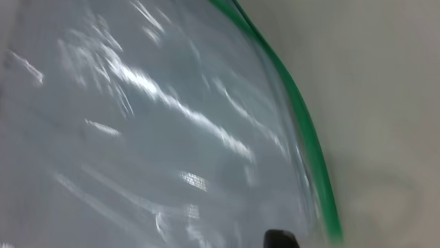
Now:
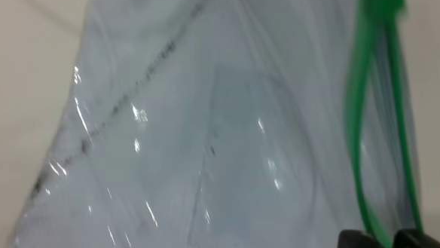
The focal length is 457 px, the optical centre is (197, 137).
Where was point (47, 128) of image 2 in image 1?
out of view
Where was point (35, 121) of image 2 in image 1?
out of view
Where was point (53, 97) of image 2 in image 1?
out of view
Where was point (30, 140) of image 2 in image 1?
out of view
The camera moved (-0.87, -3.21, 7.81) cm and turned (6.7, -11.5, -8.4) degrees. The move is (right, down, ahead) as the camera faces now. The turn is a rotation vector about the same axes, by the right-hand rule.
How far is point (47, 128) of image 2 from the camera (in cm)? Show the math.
Match in image 1: out of view, so can't triangulate
Depth by eye ≈ 29.5 cm
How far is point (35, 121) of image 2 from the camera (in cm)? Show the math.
Match in image 1: out of view, so can't triangulate
Depth by eye ≈ 29.7 cm
